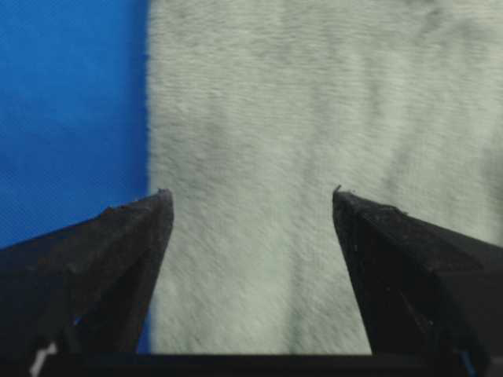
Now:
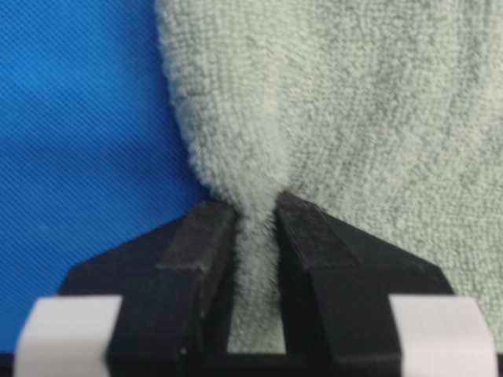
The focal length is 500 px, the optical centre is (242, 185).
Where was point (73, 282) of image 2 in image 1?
on the gripper
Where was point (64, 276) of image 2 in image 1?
on the gripper
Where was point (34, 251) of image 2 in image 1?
on the gripper
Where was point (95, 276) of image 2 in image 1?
on the gripper
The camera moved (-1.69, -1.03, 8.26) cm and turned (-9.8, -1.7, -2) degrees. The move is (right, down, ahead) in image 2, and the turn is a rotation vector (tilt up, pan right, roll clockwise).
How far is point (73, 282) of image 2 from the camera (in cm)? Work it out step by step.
Match in image 1: it moves with the camera, so can't triangulate
Estimated depth ≈ 8.1 cm
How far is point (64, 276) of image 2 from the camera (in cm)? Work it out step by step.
Match in image 1: it moves with the camera, so can't triangulate
Estimated depth ≈ 9.1 cm
